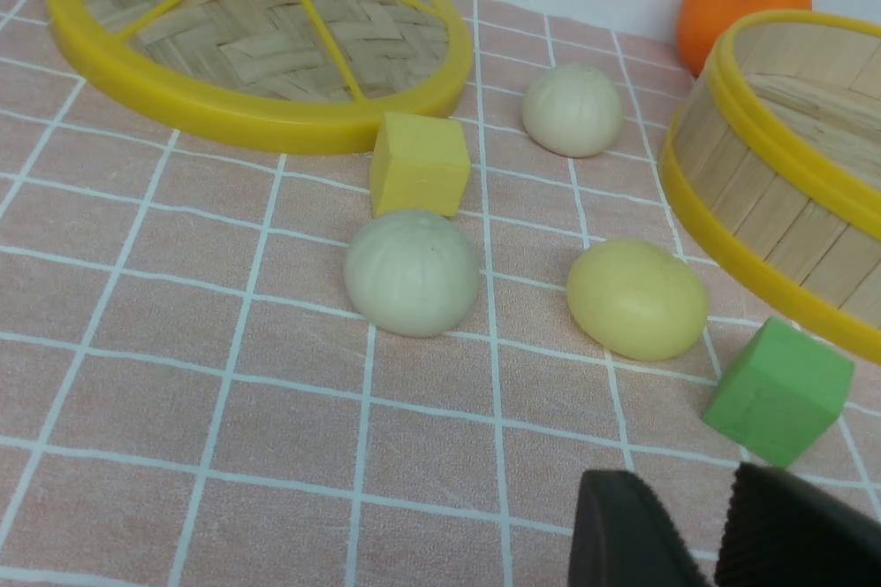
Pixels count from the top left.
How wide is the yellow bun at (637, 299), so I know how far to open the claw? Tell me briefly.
roughly 5.8 cm
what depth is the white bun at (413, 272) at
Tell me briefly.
Approximately 29.2 cm.
